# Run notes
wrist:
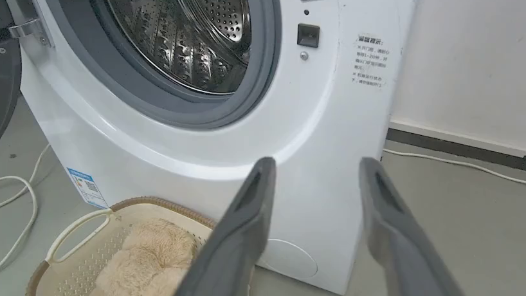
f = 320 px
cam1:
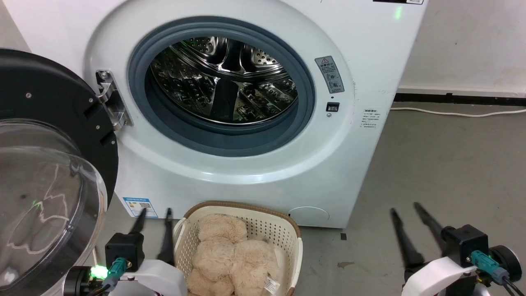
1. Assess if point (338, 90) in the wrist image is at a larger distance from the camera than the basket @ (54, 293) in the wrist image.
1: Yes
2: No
2: No
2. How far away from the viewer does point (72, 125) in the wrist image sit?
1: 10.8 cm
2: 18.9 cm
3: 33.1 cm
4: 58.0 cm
4: 58.0 cm
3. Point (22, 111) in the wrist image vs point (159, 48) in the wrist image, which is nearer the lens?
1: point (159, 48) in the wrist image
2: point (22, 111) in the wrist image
1: point (159, 48) in the wrist image
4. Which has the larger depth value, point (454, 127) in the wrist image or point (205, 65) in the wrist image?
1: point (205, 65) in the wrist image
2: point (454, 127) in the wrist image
2: point (454, 127) in the wrist image
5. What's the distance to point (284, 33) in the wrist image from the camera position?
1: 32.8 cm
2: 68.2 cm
1: 32.8 cm
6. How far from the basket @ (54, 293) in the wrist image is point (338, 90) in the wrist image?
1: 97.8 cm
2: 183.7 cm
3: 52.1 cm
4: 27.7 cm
3: 52.1 cm
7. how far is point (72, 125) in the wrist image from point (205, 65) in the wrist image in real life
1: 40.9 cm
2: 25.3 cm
2: 25.3 cm
